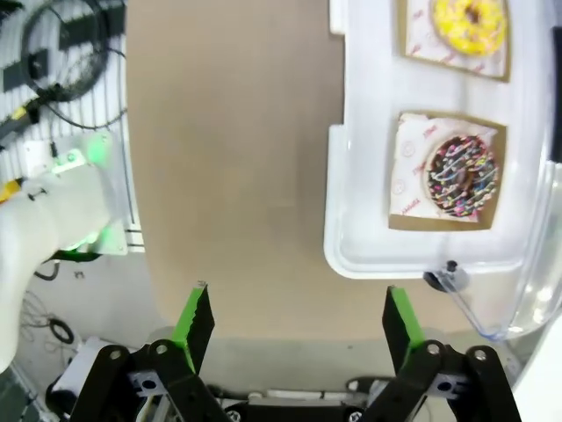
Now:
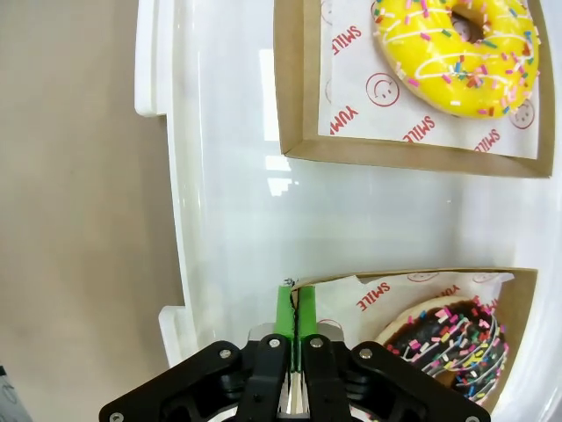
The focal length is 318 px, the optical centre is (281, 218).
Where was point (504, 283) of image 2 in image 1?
[492, 136]
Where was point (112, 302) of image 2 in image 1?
[286, 134]
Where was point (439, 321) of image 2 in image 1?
[461, 139]
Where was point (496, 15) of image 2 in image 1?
[484, 13]
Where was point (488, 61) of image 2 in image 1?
[478, 32]
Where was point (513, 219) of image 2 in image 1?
[493, 106]
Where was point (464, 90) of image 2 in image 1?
[468, 42]
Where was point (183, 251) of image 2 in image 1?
[348, 96]
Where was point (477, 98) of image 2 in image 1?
[473, 46]
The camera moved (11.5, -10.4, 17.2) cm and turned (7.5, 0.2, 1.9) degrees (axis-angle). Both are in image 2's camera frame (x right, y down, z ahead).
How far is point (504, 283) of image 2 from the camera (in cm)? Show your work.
In image 1: (492, 136)
Lens distortion: too large to triangulate
Depth ≈ 15.5 cm
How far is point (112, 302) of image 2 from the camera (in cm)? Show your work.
In image 1: (286, 134)
Lens distortion: too large to triangulate
Depth ≈ 18.7 cm
